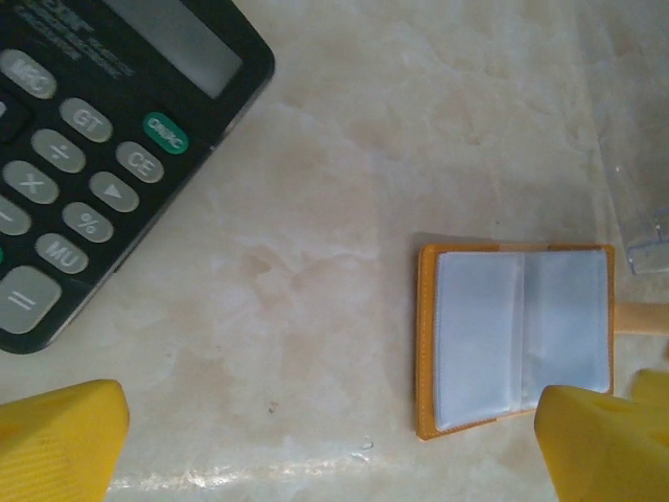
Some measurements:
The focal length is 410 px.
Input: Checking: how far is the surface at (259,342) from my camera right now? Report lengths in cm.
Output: approx. 18.9 cm
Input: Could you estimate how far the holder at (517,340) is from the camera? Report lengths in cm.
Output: approx. 24.1 cm
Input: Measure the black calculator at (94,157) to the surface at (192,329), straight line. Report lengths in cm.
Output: approx. 7.9 cm
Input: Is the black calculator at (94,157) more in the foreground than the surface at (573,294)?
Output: yes
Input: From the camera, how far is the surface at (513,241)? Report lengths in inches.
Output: approx. 9.8 in
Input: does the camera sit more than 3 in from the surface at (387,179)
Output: yes
